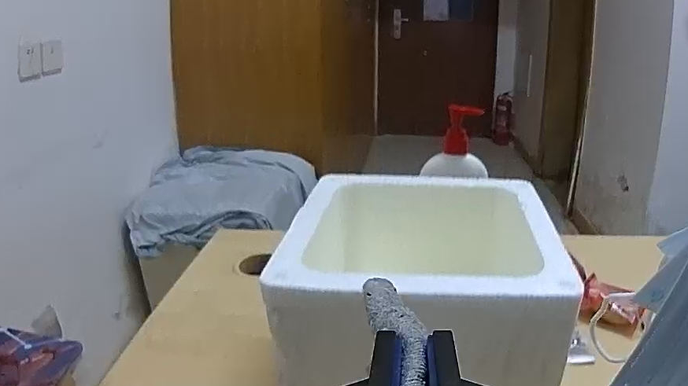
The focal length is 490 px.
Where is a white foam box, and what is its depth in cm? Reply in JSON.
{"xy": [475, 256], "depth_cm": 40.7}
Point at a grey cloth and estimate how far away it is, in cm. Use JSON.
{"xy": [208, 189], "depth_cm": 148.9}
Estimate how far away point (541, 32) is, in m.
3.155
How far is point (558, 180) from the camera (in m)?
3.176
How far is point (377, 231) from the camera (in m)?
0.405
